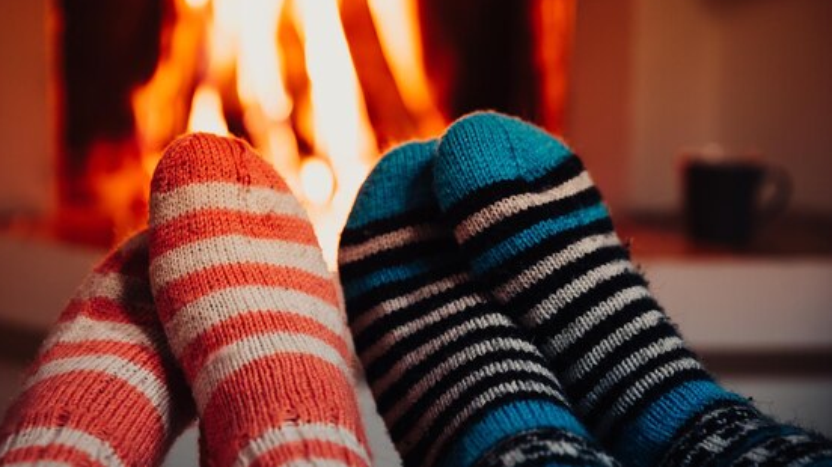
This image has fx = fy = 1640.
> Where along the depth axis is the mug handle, counting from the camera, in meters? Tell me briefly.
About 1.78 m from the camera.
> Where along the depth axis is the dark mug, counting from the camera, in meters? Tell me briefly.
About 1.65 m from the camera.
> Where along the depth axis is the fireplace at pixel x=293, y=14, counting from the camera, in meters? Tell me briefly.
About 1.80 m from the camera.
> Where along the depth axis is the spot at pixel x=14, y=360, counting from the camera, in meters? Tell me briefly.
About 1.64 m from the camera.
> Where along the depth axis is the spot at pixel x=73, y=109, counting from the camera, in meters? Tell me briefly.
About 1.84 m from the camera.
